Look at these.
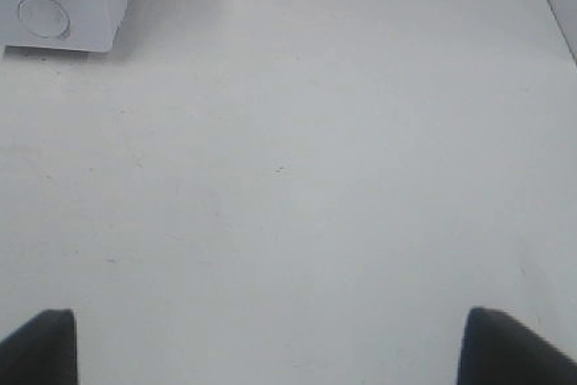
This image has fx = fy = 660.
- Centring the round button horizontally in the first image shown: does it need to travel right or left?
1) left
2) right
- 2
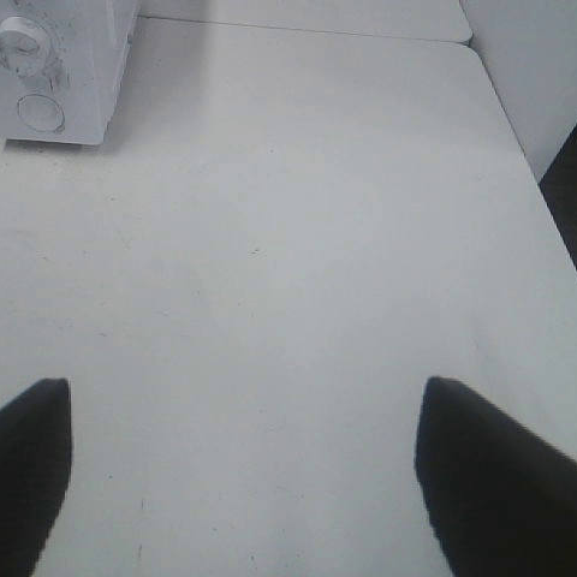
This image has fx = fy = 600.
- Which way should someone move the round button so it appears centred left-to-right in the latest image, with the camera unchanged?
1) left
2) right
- 2
